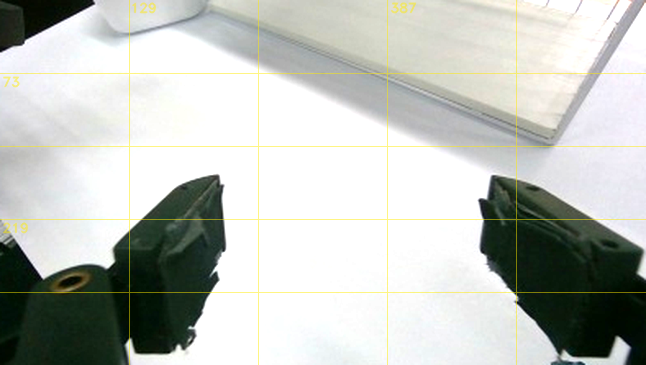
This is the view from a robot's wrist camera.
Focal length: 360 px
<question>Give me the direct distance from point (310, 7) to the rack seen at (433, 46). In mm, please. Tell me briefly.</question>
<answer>About 148 millimetres apart.</answer>
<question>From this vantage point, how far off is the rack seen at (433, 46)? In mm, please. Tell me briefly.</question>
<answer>I'd say 322 millimetres.</answer>
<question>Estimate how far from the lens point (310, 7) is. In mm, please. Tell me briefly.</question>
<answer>About 386 millimetres.</answer>
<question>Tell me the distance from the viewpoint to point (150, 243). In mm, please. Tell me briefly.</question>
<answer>Somewhere near 66 millimetres.</answer>
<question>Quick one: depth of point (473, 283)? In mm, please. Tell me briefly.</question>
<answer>That's 213 millimetres.</answer>
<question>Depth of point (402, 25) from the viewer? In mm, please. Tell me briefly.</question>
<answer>Around 346 millimetres.</answer>
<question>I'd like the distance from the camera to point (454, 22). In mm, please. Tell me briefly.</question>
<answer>Roughly 338 millimetres.</answer>
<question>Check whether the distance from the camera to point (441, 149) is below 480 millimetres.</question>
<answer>yes</answer>
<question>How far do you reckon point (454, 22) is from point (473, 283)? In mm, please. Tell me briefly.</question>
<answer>Estimated: 252 millimetres.</answer>
